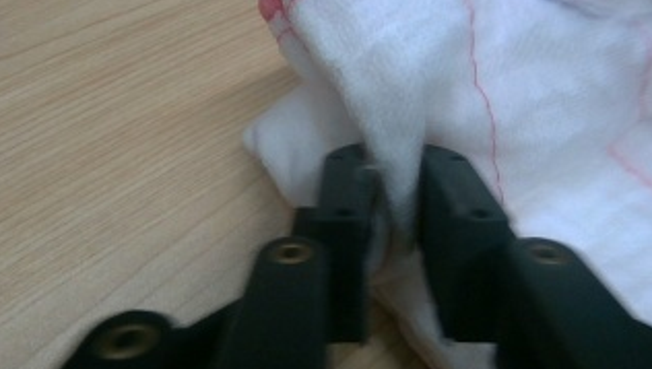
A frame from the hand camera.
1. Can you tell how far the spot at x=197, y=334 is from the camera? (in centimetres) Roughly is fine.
6 cm.
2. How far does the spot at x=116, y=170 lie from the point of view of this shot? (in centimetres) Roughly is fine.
14 cm.
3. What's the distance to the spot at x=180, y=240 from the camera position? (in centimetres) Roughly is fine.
13 cm.
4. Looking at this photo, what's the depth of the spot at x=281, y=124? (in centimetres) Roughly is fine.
11 cm.
